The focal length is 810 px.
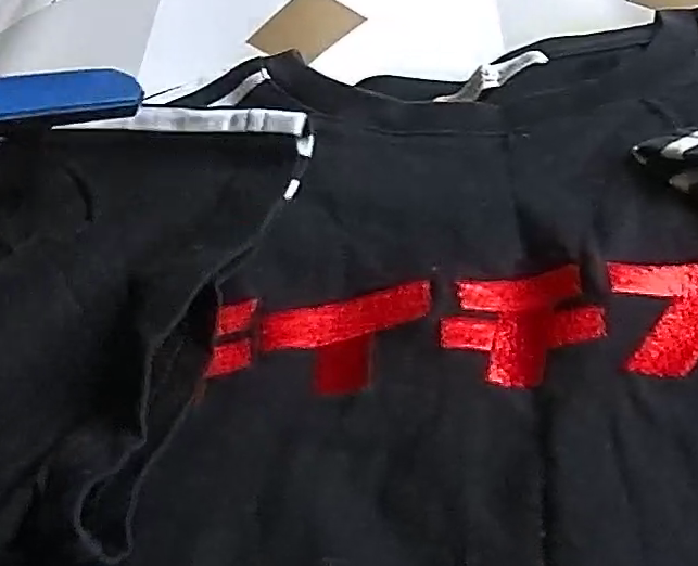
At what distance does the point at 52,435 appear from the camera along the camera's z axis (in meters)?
0.213

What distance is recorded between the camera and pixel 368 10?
353 mm

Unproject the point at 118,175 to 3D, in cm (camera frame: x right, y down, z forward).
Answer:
(-7.9, -3.9, 27.0)

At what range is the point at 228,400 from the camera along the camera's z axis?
8.06 inches

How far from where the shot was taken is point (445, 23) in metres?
0.338

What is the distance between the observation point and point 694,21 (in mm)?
283

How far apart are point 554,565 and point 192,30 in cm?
30.9

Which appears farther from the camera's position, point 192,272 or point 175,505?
point 192,272

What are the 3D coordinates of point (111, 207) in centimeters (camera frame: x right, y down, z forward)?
(-7.9, -2.7, 26.3)

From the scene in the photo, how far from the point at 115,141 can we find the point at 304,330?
0.375 feet

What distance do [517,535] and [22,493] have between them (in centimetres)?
13.2

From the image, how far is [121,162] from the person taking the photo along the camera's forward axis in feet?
0.897

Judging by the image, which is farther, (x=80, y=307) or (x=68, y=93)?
(x=80, y=307)

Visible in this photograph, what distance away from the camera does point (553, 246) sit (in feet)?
0.671

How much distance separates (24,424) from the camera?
0.218m

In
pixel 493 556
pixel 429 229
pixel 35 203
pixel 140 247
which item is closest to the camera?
pixel 493 556

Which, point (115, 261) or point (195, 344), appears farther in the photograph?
point (115, 261)

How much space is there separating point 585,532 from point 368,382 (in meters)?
0.064

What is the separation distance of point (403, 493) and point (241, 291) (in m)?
0.076

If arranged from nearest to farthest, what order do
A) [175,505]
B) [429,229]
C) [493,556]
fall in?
[493,556] < [175,505] < [429,229]

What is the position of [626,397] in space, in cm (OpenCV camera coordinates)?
(6.5, 2.5, 17.9)

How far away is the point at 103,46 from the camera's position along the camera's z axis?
0.399 metres

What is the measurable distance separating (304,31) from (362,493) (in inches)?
9.33
